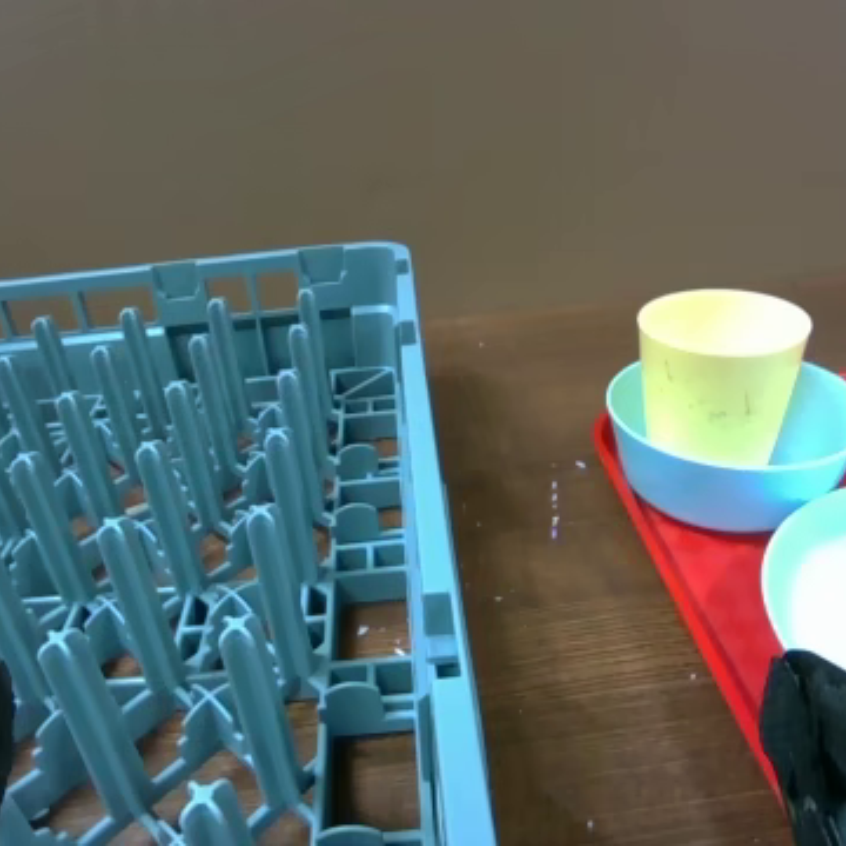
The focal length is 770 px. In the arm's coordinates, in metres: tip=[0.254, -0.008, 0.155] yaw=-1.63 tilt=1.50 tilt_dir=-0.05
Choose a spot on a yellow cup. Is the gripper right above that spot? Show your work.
Yellow cup: pixel (720, 337)
Going straight down, the gripper lands: below the image
Offset right in the image: about 0.150 m
Offset up in the image: about 0.267 m
Image right, in the arm's axes = (cos(yaw), sin(yaw)) = (cos(-1.63), sin(-1.63)) = (-0.059, -0.998)
Image up, in the arm's axes = (-sin(yaw), cos(yaw)) = (0.998, -0.059)
Move = offset right * image right + offset up * image up = 0.150 * (-0.059, -0.998) + 0.267 * (0.998, -0.059) = (0.258, -0.165) m
Goal = tip + move = (0.254, -0.008) + (0.258, -0.165) = (0.512, -0.173) m
Distance to move = sqrt(0.258^2 + (-0.165)^2) = 0.306 m
Lined up (within 0.02 m)? 0.306 >= 0.02, so no
